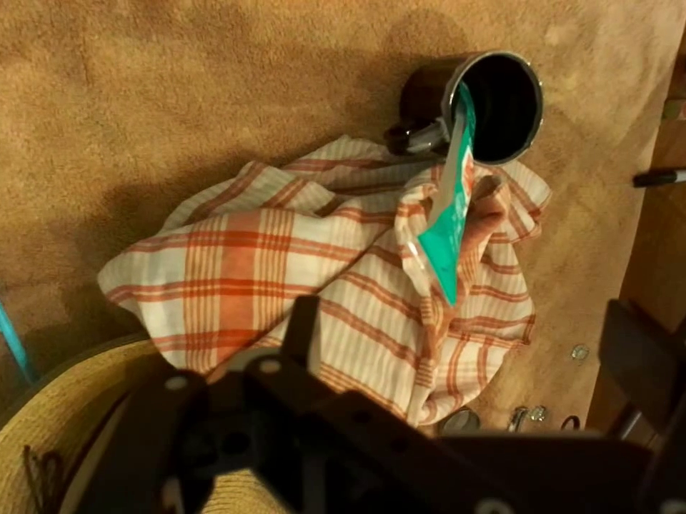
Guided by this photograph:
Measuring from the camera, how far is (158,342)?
0.969 ft

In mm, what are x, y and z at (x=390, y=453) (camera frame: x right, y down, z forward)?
(7, 31, 82)

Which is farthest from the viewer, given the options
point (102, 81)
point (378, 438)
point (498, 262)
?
point (498, 262)

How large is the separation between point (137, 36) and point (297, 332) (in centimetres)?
27.4

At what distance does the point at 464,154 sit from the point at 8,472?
0.338 m

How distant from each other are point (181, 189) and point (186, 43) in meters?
0.094

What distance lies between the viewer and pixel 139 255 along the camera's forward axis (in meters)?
0.299

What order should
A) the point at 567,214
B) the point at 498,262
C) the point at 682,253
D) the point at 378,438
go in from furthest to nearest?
the point at 682,253, the point at 567,214, the point at 498,262, the point at 378,438

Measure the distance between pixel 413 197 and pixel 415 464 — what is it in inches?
10.65

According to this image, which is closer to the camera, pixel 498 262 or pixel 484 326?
pixel 498 262

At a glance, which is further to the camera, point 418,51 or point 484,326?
point 484,326

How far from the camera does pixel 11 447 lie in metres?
0.330

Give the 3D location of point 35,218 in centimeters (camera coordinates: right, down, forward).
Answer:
(-19.4, -2.5, 33.9)

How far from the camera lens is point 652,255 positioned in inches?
21.64

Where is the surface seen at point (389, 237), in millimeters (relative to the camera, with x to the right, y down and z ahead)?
(32, -14, 360)

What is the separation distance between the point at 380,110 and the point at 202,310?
202 mm

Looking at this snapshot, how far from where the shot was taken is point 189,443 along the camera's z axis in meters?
0.097

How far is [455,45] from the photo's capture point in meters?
0.397

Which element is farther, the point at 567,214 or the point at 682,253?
the point at 682,253

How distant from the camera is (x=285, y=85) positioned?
0.364 meters

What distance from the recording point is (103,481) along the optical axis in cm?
8.3

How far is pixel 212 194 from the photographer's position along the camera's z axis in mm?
345

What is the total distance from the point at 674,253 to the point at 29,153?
1.991 feet
